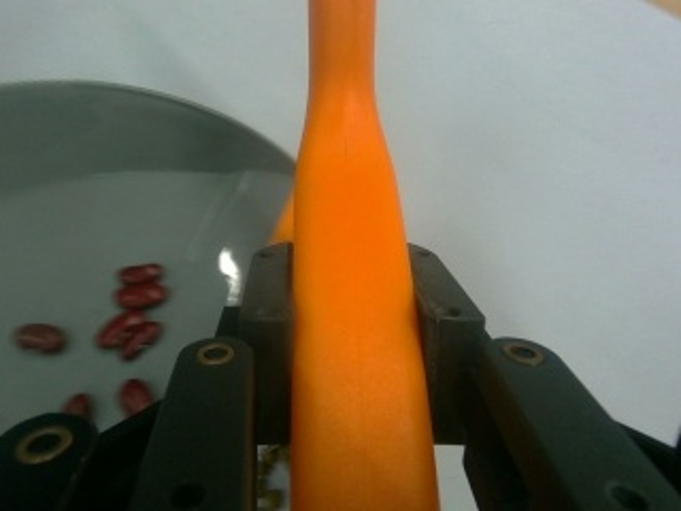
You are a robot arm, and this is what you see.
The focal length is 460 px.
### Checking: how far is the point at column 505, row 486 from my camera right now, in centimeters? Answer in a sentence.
The z-distance from the camera to the point at column 505, row 486 is 6.6 centimeters.

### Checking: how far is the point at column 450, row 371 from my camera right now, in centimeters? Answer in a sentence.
The z-distance from the camera to the point at column 450, row 371 is 8.0 centimeters.

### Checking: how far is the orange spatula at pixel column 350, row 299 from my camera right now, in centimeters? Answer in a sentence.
The z-distance from the camera to the orange spatula at pixel column 350, row 299 is 8.5 centimeters.

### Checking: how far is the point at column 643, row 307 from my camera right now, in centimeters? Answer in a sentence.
The z-distance from the camera to the point at column 643, row 307 is 16.8 centimeters.

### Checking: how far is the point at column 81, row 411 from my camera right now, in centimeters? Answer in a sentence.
The z-distance from the camera to the point at column 81, row 411 is 13.1 centimeters.

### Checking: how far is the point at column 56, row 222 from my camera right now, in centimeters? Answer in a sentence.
The z-distance from the camera to the point at column 56, row 222 is 16.1 centimeters.

